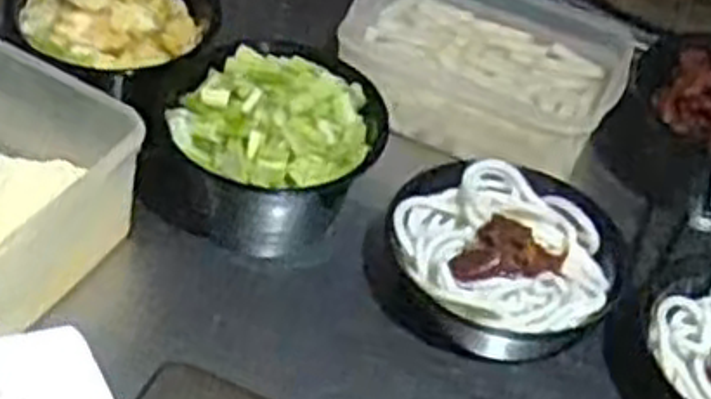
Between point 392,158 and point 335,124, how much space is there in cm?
17.2

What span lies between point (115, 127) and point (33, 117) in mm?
85

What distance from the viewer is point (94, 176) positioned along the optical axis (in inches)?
30.73

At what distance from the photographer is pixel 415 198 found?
0.861m

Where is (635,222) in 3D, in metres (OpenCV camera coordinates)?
(0.224, 0.018, 0.954)

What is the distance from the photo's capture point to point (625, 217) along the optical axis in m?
0.956

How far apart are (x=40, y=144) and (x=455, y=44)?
378 mm

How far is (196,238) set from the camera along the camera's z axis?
867 mm

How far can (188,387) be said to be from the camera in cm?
71.2

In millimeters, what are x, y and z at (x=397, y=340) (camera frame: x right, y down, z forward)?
(30, 102, 838)

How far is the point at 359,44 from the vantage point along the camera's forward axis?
954 millimetres

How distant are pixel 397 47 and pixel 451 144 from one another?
0.313ft

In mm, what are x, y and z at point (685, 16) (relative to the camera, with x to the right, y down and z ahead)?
(303, -170, 1091)

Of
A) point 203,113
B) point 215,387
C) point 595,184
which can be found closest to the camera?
point 215,387

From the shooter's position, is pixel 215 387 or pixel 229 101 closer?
pixel 215 387

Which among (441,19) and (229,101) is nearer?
(229,101)

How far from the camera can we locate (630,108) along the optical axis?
98.0 cm

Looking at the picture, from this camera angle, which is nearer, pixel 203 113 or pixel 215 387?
pixel 215 387

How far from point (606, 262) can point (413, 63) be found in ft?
0.767

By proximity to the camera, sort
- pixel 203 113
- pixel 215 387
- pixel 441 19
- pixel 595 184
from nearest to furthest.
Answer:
1. pixel 215 387
2. pixel 203 113
3. pixel 595 184
4. pixel 441 19

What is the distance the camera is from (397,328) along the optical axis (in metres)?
0.848

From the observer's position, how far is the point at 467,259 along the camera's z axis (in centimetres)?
82.6

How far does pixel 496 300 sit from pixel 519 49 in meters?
0.306
